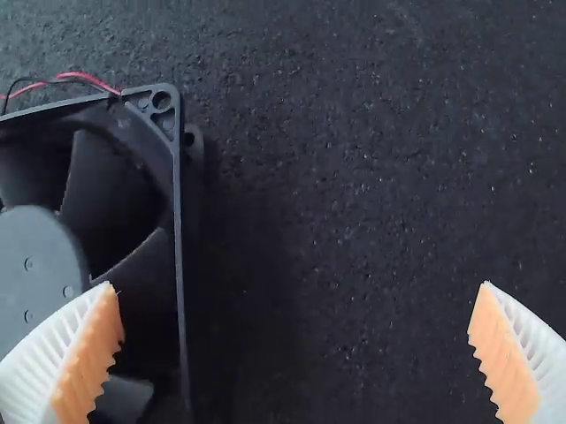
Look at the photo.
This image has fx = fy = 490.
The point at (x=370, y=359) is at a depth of 14.9 centimetres.
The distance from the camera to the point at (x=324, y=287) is 15.4 centimetres.
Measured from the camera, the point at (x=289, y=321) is 15.2 centimetres away.
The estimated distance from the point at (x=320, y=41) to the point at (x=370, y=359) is 11.2 centimetres.
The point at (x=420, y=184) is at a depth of 15.9 centimetres.
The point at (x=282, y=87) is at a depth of 16.5 centimetres.
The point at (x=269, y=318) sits 15.3 centimetres from the camera.
